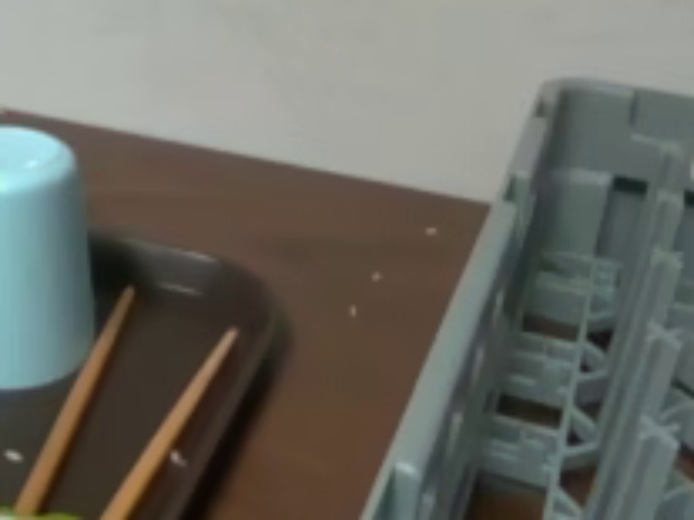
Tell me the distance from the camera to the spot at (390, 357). I'd estimate 471 mm.
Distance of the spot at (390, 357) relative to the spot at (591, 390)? I get 83 mm.
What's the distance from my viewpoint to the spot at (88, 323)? The depth is 427 mm.
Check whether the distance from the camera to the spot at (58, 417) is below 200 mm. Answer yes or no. No.
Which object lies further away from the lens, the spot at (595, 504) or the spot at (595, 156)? The spot at (595, 156) is the more distant one.
